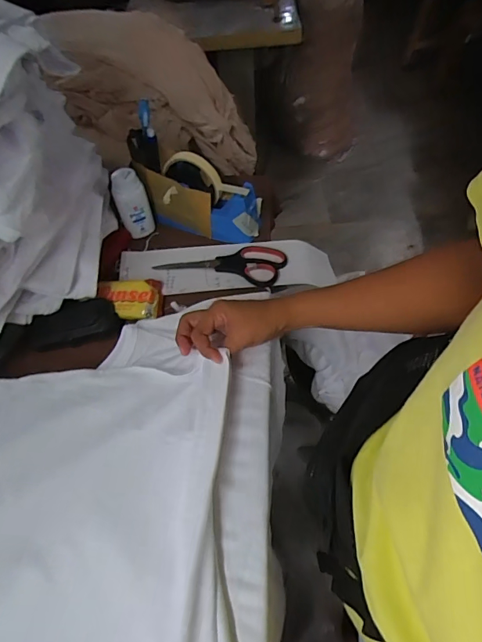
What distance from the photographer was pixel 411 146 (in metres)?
1.92

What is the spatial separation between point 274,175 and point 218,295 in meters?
1.43

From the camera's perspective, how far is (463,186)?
1.63 metres

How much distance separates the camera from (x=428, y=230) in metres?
1.67

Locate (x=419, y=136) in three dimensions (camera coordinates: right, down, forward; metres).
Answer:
(0.839, -0.869, 1.918)

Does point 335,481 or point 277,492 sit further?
point 277,492

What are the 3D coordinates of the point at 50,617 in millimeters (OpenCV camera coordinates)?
(-171, 266, 366)

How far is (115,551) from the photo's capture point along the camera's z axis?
392 millimetres

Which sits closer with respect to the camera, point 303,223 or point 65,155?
point 65,155

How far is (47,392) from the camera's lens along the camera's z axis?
45.4cm

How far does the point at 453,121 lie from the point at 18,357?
203.7 centimetres

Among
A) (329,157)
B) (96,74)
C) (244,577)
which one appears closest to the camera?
(244,577)

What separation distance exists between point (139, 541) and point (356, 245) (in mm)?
1498

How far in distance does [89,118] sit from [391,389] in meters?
0.59

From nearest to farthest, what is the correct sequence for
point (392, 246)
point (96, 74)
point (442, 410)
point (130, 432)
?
point (442, 410) → point (130, 432) → point (96, 74) → point (392, 246)

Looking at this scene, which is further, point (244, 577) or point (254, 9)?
point (254, 9)

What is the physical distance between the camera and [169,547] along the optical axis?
39.0cm

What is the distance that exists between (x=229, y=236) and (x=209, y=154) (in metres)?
0.26

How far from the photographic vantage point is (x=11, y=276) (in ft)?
1.43

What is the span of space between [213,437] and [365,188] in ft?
5.68

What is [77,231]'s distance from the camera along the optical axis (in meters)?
0.49

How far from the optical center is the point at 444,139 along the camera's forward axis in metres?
1.88

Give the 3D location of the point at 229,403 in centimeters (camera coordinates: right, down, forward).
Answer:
(-1.3, 9.4, 46.5)
